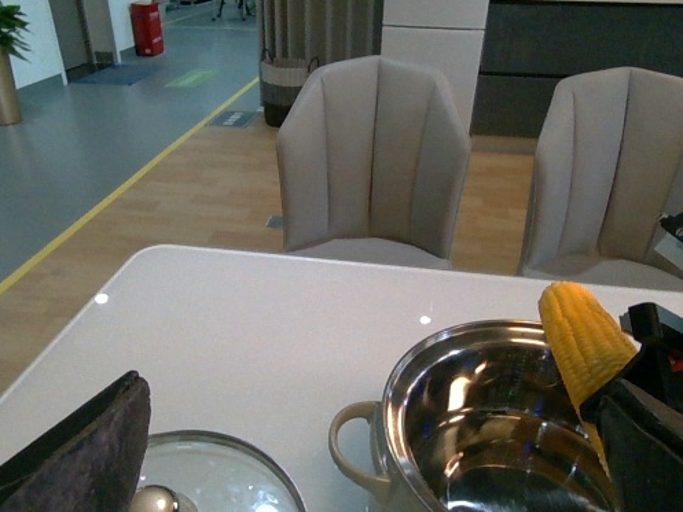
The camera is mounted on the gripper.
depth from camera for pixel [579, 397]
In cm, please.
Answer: 30.2 cm
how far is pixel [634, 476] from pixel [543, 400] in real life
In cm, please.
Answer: 39.6 cm
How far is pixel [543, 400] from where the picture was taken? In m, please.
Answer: 0.457 m
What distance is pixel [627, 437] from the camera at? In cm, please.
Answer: 9.2 cm
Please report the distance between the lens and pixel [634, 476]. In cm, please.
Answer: 9.0 cm
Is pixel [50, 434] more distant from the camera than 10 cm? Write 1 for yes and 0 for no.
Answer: 0
